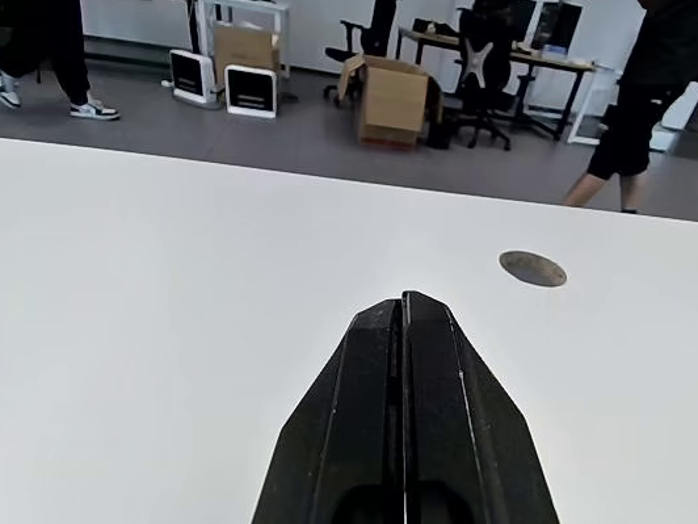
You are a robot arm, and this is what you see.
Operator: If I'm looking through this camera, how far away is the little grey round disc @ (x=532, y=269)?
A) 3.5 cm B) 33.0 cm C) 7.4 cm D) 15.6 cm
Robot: B
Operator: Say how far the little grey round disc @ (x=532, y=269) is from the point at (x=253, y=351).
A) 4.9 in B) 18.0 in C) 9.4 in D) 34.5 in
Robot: C
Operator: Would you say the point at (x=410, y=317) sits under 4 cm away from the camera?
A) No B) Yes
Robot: A
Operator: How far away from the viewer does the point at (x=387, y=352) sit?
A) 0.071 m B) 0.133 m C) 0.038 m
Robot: A
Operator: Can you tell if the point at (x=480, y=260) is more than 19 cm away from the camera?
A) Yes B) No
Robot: A
